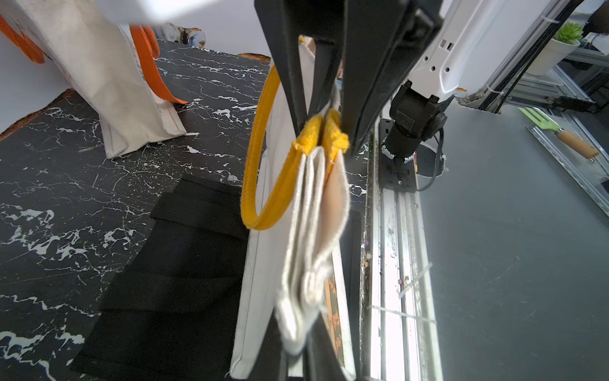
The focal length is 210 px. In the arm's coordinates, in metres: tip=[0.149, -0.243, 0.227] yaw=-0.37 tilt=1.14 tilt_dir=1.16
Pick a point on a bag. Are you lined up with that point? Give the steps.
Bag: pixel (306, 246)
Going straight down, the gripper lands at: (297, 306)
Offset right in the image ≈ 0.002 m
Offset up in the image ≈ 0.012 m
Image right, in the arm's axes = (cos(yaw), sin(yaw)) = (cos(-0.37), sin(-0.37)) = (0.932, -0.362)
Image up, in the arm's axes = (-sin(yaw), cos(yaw)) = (0.362, 0.932)
Move = offset right × image right + offset up × image up = 0.002 × (0.932, -0.362) + 0.012 × (0.362, 0.932) = (0.006, 0.010) m
Goal = tip + move = (0.149, -0.243) + (0.006, 0.010) = (0.155, -0.233) m
Length of the move = √(0.006² + 0.010²) = 0.012 m
Lined up (within 0.02 m)? 0.012 < 0.02, so yes
